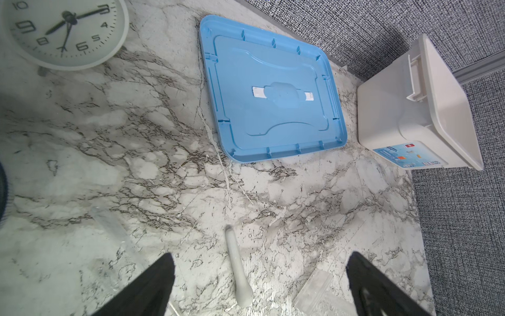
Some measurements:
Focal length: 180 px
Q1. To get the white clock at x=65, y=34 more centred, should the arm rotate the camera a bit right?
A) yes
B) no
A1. B

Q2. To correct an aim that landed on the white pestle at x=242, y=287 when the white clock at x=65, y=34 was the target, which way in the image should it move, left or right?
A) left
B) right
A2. A

